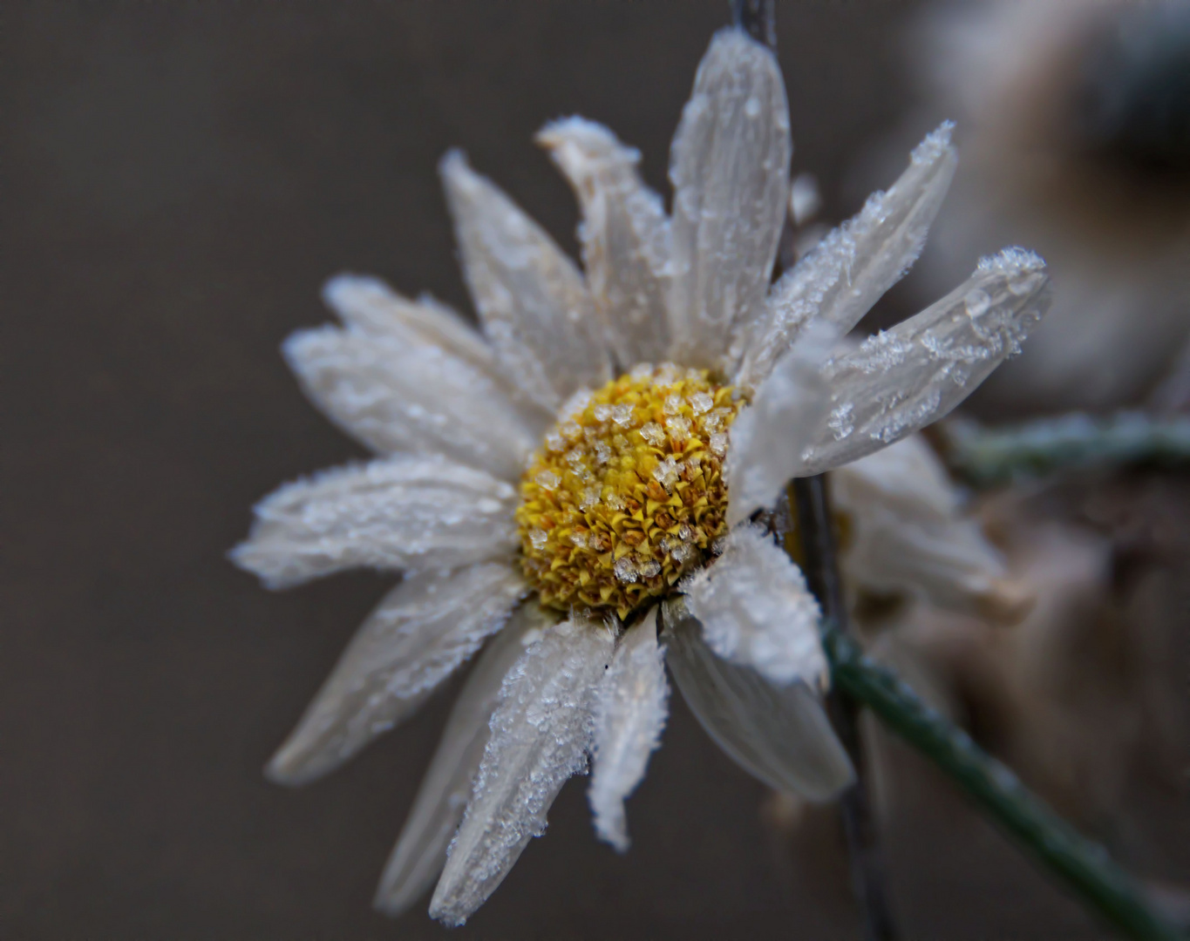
Query: Width of the daisy flower at [612, 471] please. (Unit: cm) Round it. Tell me briefly.
Result: I'd say 4 cm.
Query: Looking at this photo, what's the depth of the daisy flower at [612, 471]? (Unit: cm) Round it. Tell me briefly.
Result: Maybe 6 cm.
